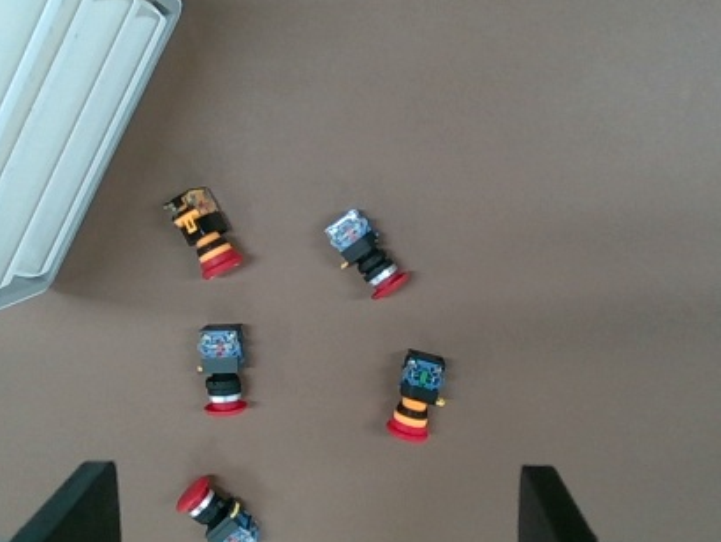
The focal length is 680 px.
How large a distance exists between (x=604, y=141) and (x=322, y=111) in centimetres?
24.9

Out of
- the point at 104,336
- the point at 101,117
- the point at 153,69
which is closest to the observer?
the point at 101,117

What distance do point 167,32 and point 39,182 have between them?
0.562ft

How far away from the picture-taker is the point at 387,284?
1.976ft

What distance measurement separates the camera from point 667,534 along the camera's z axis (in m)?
0.65

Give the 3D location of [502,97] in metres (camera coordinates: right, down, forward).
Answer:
(0.124, -0.152, 0.590)

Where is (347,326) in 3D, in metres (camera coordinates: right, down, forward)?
(-0.012, 0.050, 0.625)

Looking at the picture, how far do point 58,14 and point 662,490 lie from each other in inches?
25.15

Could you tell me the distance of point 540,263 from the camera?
0.61 meters

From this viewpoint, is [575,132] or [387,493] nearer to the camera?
[575,132]

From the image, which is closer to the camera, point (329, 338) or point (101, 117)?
point (101, 117)

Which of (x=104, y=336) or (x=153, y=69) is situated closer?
(x=153, y=69)

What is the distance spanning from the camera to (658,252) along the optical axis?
609 mm

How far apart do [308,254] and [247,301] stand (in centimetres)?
7.2

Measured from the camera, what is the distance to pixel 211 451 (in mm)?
648

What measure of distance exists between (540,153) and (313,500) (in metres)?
0.38

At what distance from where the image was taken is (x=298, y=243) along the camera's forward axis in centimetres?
61.4

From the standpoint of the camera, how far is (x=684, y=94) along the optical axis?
587 millimetres

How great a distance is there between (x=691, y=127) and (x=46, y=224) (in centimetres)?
55.9

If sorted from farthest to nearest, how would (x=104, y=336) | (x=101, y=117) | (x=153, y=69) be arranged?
1. (x=104, y=336)
2. (x=153, y=69)
3. (x=101, y=117)

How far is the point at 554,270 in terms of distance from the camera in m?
0.61

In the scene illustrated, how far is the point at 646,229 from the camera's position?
606 mm

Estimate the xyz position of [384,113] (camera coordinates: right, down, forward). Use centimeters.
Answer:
(2.1, -13.8, 59.4)
